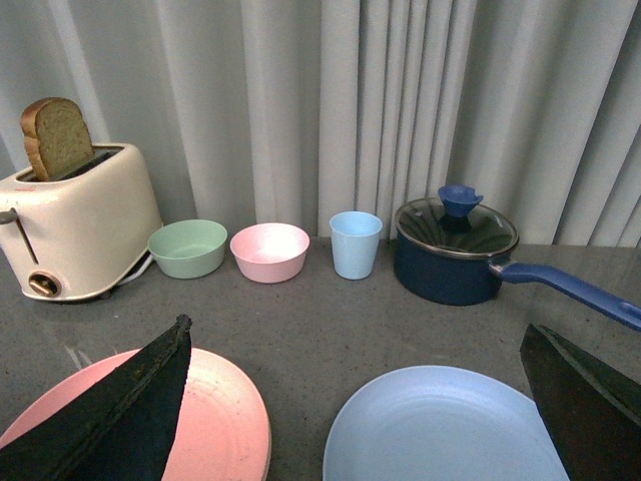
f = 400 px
How far off is pixel (120, 368) from whoever took this picture?
A. 0.14 meters
B. 0.08 meters

B.

how far past pixel (20, 451) is pixel (83, 41), depth-wise
A. 0.24 meters
B. 0.48 meters

B.

The dark blue pot located at (455, 257) to pixel (20, 451), how far?
A. 0.48 meters
B. 0.30 meters
C. 0.76 meters
D. 0.19 meters

A.

Need depth of the dark blue pot located at (455, 257) from the camera.
A. 0.49 meters
B. 0.27 meters
C. 0.15 meters

A.

Work out how far pixel (261, 161) is from the camera's viewpoint.
A. 0.61 meters
B. 0.31 meters
C. 1.23 meters

A.

